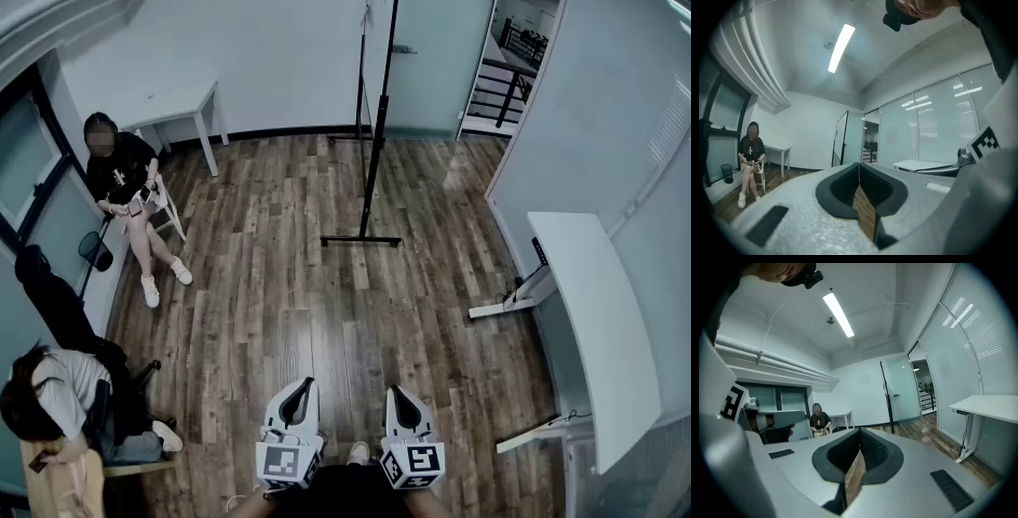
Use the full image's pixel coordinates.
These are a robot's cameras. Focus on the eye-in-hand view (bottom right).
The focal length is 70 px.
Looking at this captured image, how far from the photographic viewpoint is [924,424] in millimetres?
1727

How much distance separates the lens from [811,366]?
2.16 m

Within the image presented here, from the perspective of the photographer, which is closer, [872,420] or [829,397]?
[872,420]

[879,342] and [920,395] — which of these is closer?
[920,395]

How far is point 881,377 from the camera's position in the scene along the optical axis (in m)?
2.57

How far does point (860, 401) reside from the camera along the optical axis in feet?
9.04

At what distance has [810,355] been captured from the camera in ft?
7.12

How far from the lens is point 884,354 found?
8.612ft

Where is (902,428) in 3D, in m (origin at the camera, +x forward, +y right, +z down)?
(1.987, 1.347, 1.140)

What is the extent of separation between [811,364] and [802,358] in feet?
1.26

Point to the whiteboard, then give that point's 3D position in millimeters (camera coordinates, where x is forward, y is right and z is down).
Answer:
(887, 397), at (1143, 449, 99)

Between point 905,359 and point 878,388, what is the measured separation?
145.3 cm

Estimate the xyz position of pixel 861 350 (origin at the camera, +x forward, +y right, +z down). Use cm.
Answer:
(287.9, 8.8, -166.8)

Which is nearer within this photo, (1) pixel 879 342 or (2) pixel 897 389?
(2) pixel 897 389

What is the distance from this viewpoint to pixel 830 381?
118.42 inches

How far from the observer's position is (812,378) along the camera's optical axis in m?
2.19

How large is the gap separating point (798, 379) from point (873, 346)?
287.4 centimetres

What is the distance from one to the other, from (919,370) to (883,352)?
153.0 cm
